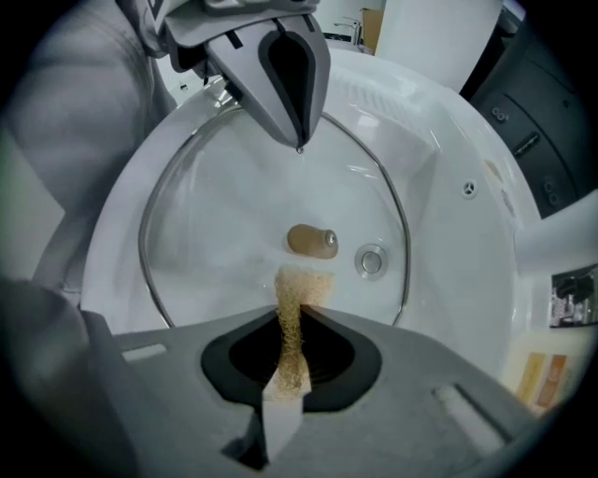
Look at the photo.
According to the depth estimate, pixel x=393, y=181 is 230 mm from the camera.
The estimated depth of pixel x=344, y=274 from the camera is 210 mm.
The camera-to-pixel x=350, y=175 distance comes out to 238 mm.
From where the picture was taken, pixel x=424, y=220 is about 185 mm away.
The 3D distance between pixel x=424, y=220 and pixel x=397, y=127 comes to 158 mm.
